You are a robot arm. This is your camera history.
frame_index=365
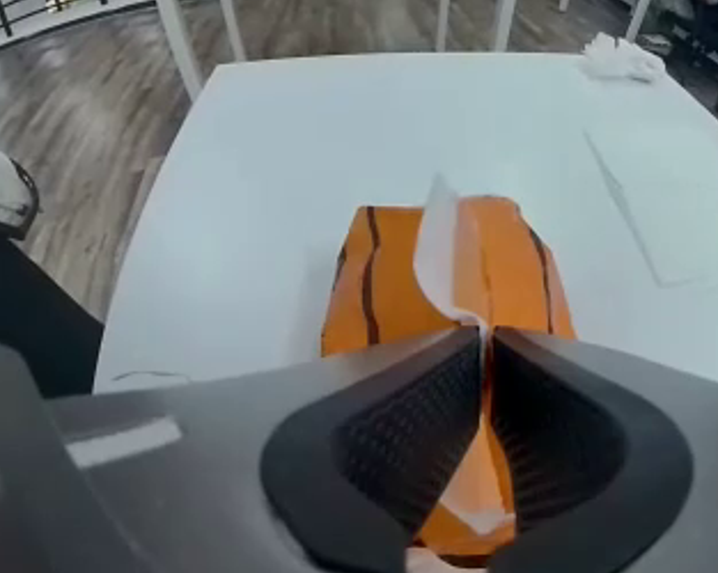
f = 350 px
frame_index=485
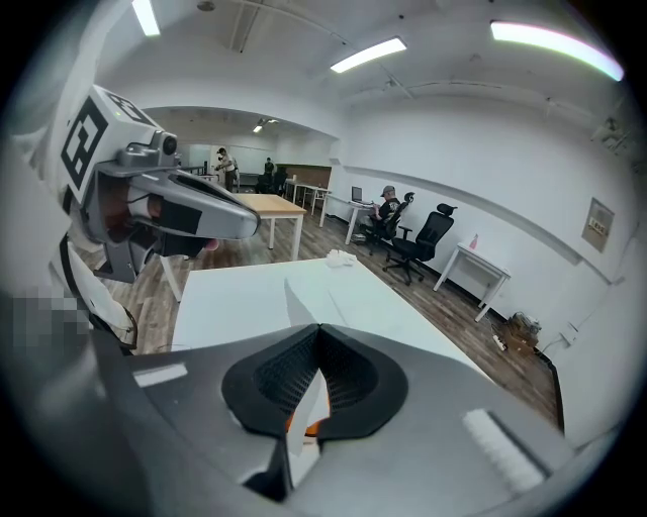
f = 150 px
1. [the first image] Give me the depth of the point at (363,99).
approx. 11.2 inches
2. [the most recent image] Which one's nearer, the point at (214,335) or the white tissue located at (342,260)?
the point at (214,335)
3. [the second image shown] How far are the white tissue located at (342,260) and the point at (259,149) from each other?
approx. 218.9 inches
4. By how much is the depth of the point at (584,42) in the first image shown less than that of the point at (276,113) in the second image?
22.2 inches
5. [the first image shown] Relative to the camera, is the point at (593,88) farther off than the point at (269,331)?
yes
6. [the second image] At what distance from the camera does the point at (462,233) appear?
approx. 66.3 inches
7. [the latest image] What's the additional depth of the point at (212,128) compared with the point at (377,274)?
approx. 51.0 inches
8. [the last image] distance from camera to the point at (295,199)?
approx. 178.2 inches
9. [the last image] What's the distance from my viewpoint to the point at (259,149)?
approx. 169.5 inches
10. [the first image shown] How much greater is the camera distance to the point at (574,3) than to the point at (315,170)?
approx. 61.0 inches
